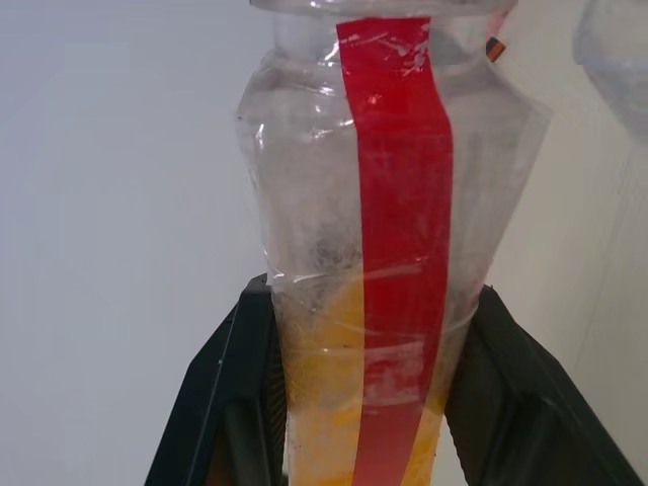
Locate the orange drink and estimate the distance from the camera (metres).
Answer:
(324, 406), 0.075 metres

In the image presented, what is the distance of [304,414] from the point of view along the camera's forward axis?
7.7cm

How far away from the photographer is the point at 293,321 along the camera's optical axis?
6.3cm

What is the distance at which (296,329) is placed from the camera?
0.211 ft

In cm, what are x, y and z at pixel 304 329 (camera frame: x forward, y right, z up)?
(6.4, -0.3, -1.3)

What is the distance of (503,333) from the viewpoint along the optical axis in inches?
2.66

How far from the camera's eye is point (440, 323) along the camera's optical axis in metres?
0.064

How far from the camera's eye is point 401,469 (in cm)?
7.6

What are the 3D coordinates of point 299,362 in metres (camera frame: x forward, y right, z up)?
(0.071, -0.004, -0.021)

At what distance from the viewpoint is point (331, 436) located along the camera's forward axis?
0.226ft

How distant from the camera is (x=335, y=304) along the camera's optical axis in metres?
0.064

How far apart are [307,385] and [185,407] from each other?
0.022 meters

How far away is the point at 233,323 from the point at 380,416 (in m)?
0.032
